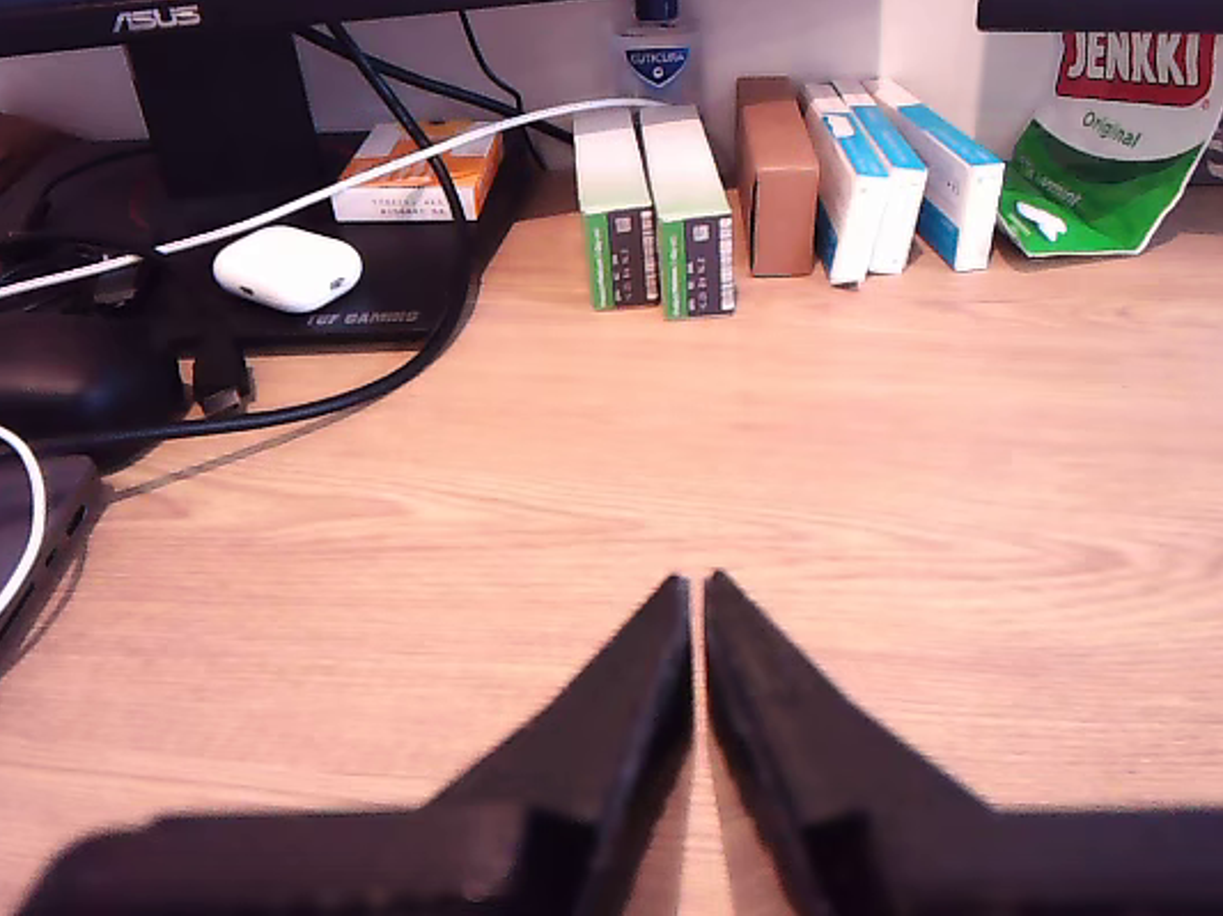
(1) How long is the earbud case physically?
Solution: Roughly 2.4 inches.
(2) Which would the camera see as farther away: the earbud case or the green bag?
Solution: The green bag.
